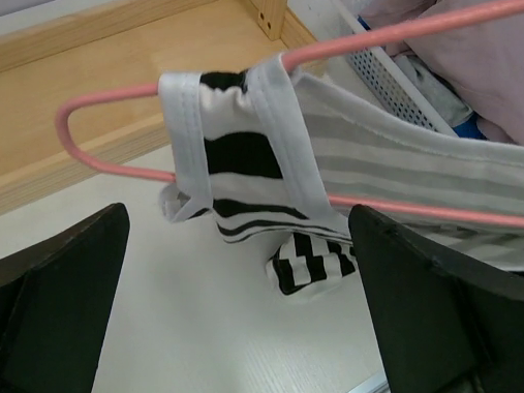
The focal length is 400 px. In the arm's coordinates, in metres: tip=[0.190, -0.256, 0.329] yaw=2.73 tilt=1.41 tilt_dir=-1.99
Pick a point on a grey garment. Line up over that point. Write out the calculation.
Grey garment: at (451, 108)
Spot straight below the gripper: (226, 340)
Gap right in the picture ~ 0.251 m
Gap up in the picture ~ 0.240 m
Picture right, in the arm's axes = (cos(yaw), sin(yaw)) = (cos(2.73), sin(2.73)) = (-0.916, 0.400)
Picture up, in the arm's axes = (-sin(yaw), cos(yaw)) = (-0.400, -0.916)
Move = gap right * picture right + gap up * picture up = 0.251 * (-0.916, 0.400) + 0.240 * (-0.400, -0.916) = (-0.326, -0.119) m
Target = tip + move = (0.190, -0.256) + (-0.326, -0.119) = (-0.136, -0.375) m
Distance to move = sqrt((-0.326)**2 + (-0.119)**2) = 0.347 m
Lined up before moving (within 0.02 m)? 0.347 >= 0.02, so no
